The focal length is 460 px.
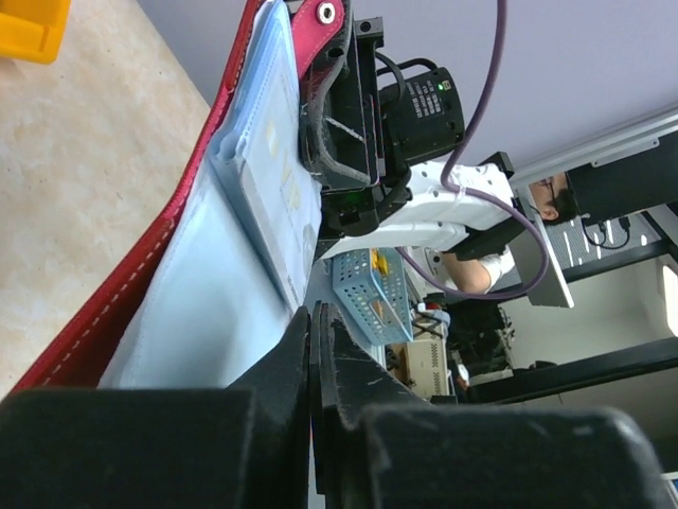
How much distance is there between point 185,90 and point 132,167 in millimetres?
202

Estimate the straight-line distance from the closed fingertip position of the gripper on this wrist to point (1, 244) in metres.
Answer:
0.267

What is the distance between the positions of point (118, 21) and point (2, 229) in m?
0.326

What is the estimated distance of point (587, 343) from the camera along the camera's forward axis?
4223mm

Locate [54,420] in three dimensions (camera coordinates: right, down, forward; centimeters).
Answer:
(-2.1, 1.2, 3.2)

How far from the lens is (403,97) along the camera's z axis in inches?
12.64

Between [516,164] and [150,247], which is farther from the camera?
[516,164]

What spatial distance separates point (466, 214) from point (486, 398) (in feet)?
13.280

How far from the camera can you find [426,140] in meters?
0.325

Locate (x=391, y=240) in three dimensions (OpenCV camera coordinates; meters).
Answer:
(0.057, -0.016, 0.509)

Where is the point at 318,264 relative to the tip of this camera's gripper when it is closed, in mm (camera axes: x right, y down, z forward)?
(-32, -1, 682)

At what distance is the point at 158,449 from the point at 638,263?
16.720 feet

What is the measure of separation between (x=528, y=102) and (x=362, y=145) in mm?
571

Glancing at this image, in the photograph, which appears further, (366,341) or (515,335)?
(515,335)

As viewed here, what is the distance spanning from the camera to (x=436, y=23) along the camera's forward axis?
2.067ft

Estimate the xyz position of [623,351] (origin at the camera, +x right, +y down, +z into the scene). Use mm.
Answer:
(2430, 828, 3991)

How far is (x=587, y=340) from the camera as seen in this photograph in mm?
4231

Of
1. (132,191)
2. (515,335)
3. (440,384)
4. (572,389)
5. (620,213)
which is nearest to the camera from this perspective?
(132,191)

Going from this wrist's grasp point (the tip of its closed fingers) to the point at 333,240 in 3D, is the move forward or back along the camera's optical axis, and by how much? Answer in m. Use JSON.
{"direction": "forward", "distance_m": 0.295}

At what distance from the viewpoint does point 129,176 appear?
44.1 centimetres

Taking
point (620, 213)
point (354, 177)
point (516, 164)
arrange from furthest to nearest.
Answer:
point (620, 213) → point (516, 164) → point (354, 177)

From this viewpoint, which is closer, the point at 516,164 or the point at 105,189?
the point at 105,189

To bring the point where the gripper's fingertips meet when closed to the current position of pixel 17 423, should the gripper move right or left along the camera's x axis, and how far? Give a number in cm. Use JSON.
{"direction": "left", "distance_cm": 1.7}

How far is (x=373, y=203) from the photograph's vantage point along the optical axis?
1.234 feet

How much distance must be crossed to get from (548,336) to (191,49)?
4.422 m

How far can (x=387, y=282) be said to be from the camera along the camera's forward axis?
102.1 cm

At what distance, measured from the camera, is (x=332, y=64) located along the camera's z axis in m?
0.215
